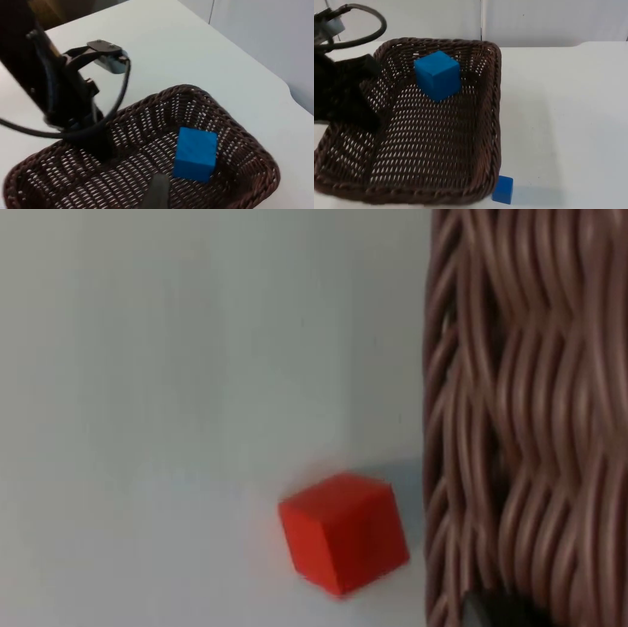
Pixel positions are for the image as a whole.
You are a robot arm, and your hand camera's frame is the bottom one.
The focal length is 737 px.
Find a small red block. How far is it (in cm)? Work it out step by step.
Location: (345, 533)
Endpoints: (289, 552), (399, 515)
Size in pixels = √((399 − 289)² + (552 − 515)²) = 116 px
Real size ≈ 3.9 cm
Distance = focal length × real size ÷ size in pixels = 737 × 3.9 ÷ 116 = 24.8 cm
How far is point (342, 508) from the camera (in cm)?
23.6
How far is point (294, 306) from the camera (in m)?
0.250
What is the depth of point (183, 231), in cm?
23.0
